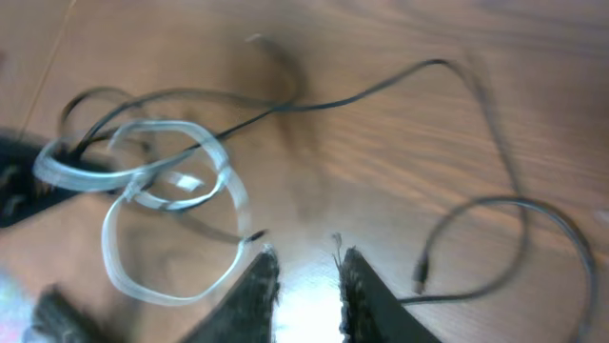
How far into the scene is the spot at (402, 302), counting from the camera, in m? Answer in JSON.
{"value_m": 0.331}
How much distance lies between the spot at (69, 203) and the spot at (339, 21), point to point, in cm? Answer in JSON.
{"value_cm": 63.1}
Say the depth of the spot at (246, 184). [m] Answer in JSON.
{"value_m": 0.448}
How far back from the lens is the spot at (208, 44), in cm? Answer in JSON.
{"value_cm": 53.8}
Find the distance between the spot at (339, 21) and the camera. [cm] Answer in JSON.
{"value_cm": 43.0}
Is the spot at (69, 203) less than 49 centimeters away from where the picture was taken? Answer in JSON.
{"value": false}
